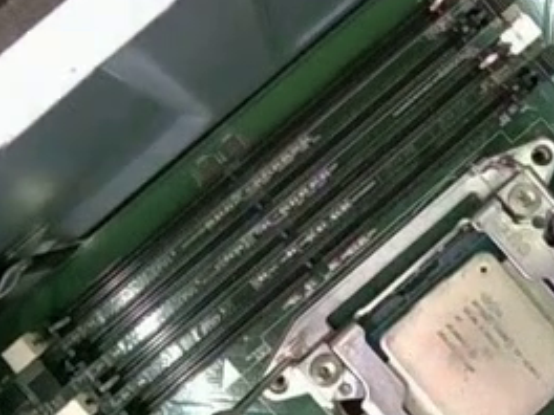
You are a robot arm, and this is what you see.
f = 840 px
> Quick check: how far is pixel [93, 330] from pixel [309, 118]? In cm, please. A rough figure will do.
8 cm.
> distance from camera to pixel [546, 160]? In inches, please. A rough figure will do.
9 in.
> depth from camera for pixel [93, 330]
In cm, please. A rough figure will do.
23 cm.
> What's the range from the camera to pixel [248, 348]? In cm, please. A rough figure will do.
23 cm.
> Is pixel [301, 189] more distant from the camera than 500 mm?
No.
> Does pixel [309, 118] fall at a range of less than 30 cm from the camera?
Yes.
